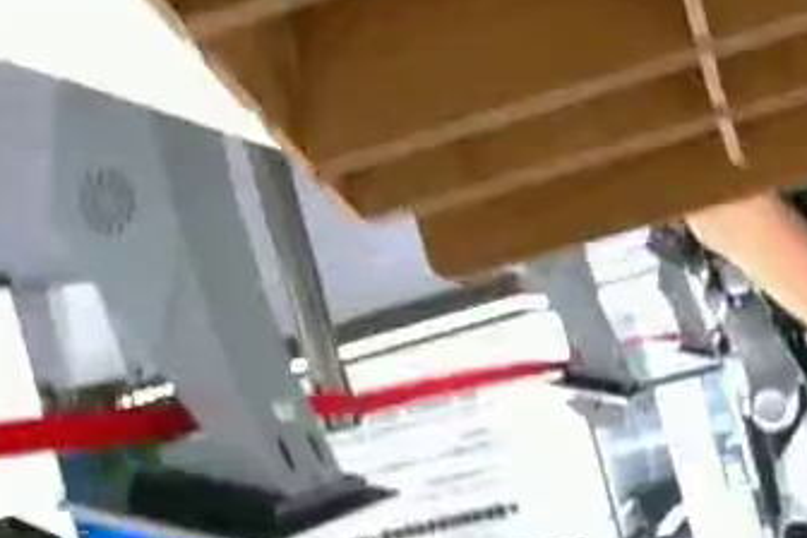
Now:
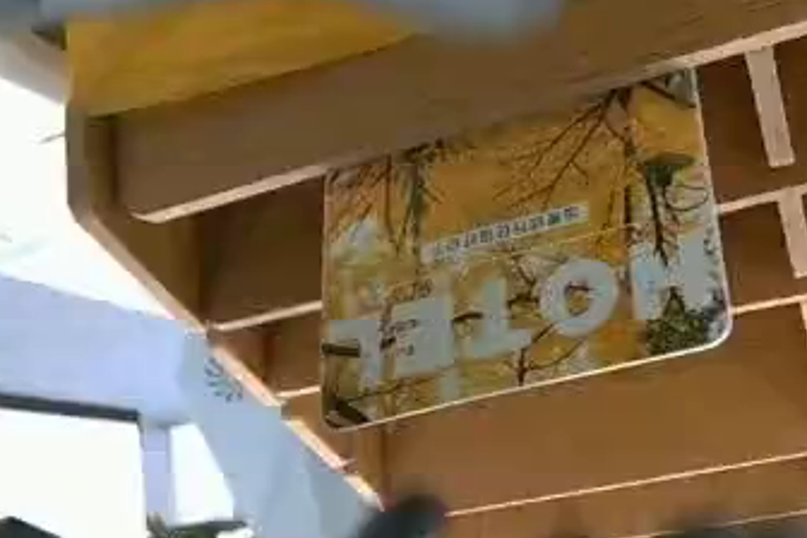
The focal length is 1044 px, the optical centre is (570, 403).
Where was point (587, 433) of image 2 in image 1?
[480, 66]
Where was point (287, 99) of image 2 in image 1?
out of view
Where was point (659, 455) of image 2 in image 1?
[546, 76]
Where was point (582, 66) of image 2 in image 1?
out of view
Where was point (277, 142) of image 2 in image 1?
out of view
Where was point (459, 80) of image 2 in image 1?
out of view
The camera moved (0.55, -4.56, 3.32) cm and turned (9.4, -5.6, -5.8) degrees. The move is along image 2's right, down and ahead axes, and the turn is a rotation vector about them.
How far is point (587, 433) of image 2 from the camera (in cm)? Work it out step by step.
In image 1: (480, 66)
Lens distortion: small
Without the rotation = (480, 66) rotated by (-9.4, 5.6, 5.8) degrees = (608, 246)
Parallax in y = 246 − 433 = -187 px
Pixels from centre = 246 − 403 = -157 px
Depth = (focal length × move down − pixels from centre × move ahead) / parallax = (1044 × (-4.56) − (-157) × 3.32) / (-187) = (-4760.64 − (-521.24)) / (-187) = -4239.4 / (-187) = 22.7 cm
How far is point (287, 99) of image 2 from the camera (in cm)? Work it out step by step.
In image 1: out of view, so can't triangulate
Depth by eye ≈ 14.7 cm
